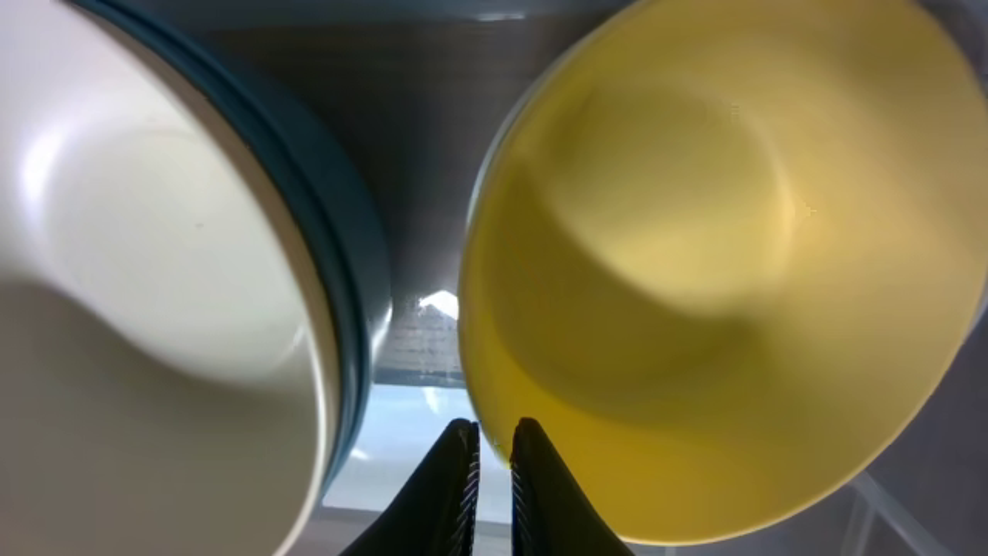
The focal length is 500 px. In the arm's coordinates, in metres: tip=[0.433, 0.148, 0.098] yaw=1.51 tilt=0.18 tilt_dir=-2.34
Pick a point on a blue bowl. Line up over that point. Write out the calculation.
Blue bowl: pixel (335, 309)
Spot straight below the gripper: (514, 344)
Error right in the picture ≈ -0.036 m
Error up in the picture ≈ 0.021 m
Picture right, in the arm's axes = (cos(yaw), sin(yaw)) = (cos(1.51), sin(1.51)) = (0.061, 0.998)
Picture up, in the arm's axes = (-sin(yaw), cos(yaw)) = (-0.998, 0.061)
Move = error right * picture right + error up * picture up = -0.036 * (0.061, 0.998) + 0.021 * (-0.998, 0.061) = (-0.023, -0.035) m
New position = tip + move = (0.433, 0.148) + (-0.023, -0.035) = (0.410, 0.113) m
Distance to move = sqrt((-0.023)^2 + (-0.035)^2) = 0.042 m
Already lined up (within 0.02 m)? 0.042 >= 0.02, so no
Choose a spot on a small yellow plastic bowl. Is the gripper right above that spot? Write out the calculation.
Small yellow plastic bowl: pixel (710, 264)
Spot straight below the gripper: (514, 344)
Error right in the picture ≈ 0.057 m
Error up in the picture ≈ 0.019 m
Picture right, in the arm's axes = (cos(yaw), sin(yaw)) = (cos(1.51), sin(1.51)) = (0.061, 0.998)
Picture up, in the arm's axes = (-sin(yaw), cos(yaw)) = (-0.998, 0.061)
Move = error right * picture right + error up * picture up = 0.057 * (0.061, 0.998) + 0.019 * (-0.998, 0.061) = (-0.015, 0.058) m
New position = tip + move = (0.433, 0.148) + (-0.015, 0.058) = (0.418, 0.206) m
Distance to move = sqrt((-0.015)^2 + 0.058^2) = 0.060 m
Lined up (within 0.02 m)? 0.060 >= 0.02, so no
